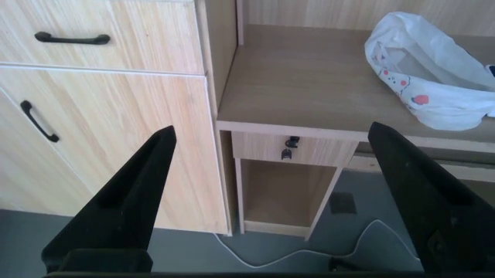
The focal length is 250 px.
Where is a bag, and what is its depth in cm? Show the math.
Pixel: (423, 64)
Edge pixels: (379, 21), (480, 122)
Apparent size = √((480 − 379)² + (122 − 21)²) = 143 px
Actual size ≈ 34.2 cm
Distance from the camera = focal length × actual size ÷ apparent size = 250 × 34.2 ÷ 143 = 59.8 cm
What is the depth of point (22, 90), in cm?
52.7
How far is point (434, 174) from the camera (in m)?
0.090
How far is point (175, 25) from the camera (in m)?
0.398
